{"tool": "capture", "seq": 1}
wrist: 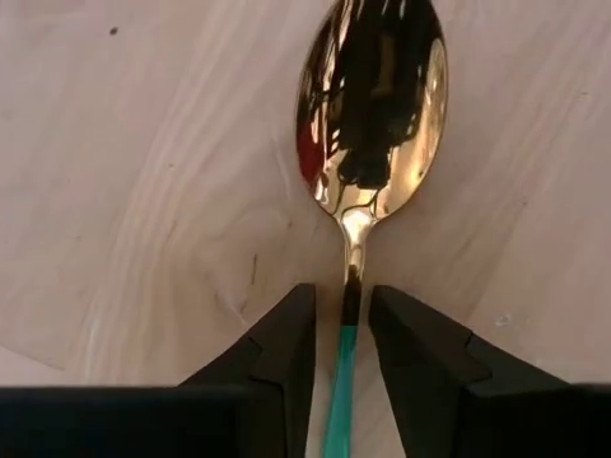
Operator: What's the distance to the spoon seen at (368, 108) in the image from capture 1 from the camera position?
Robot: approximately 94 mm
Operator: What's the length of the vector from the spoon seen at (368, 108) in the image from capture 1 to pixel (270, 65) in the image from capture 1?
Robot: approximately 27 mm
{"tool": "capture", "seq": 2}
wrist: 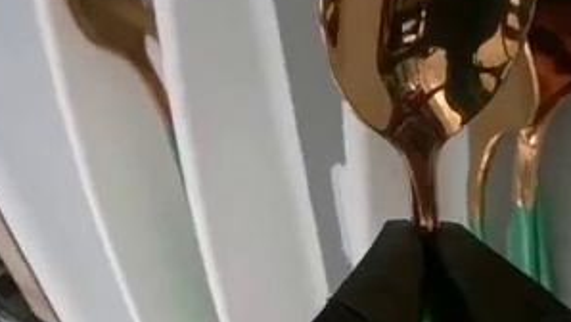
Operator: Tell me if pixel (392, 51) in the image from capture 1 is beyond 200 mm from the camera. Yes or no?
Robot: no
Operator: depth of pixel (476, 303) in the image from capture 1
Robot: approximately 108 mm
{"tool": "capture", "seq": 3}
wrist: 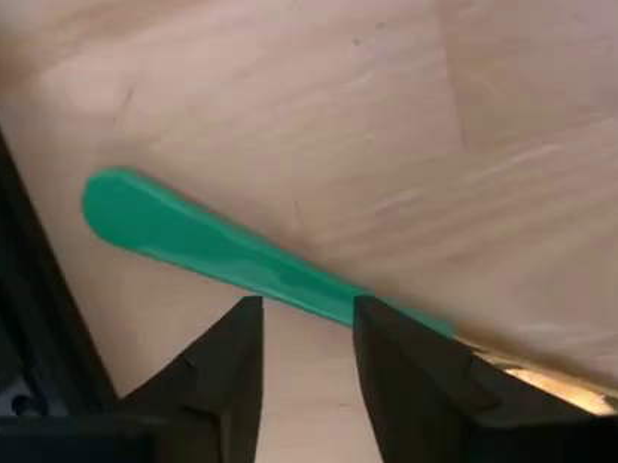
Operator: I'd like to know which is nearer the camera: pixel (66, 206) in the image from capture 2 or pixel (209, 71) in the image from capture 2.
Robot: pixel (209, 71) in the image from capture 2
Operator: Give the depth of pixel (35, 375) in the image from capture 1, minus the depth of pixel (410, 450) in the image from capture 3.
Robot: 30 mm
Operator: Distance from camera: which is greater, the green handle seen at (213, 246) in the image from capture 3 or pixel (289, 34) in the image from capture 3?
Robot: the green handle seen at (213, 246) in the image from capture 3
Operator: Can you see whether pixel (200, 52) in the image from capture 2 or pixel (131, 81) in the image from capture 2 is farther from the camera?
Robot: pixel (131, 81) in the image from capture 2
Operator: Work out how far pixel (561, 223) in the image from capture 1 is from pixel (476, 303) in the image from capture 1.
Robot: approximately 31 mm
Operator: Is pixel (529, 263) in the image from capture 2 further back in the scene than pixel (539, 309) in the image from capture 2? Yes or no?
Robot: yes
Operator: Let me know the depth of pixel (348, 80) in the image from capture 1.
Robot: approximately 94 mm
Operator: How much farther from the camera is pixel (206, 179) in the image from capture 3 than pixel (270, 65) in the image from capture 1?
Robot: 23 mm
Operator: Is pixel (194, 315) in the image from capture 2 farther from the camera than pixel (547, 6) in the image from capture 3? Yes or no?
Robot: yes
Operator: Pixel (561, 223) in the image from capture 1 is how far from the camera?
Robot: approximately 106 mm
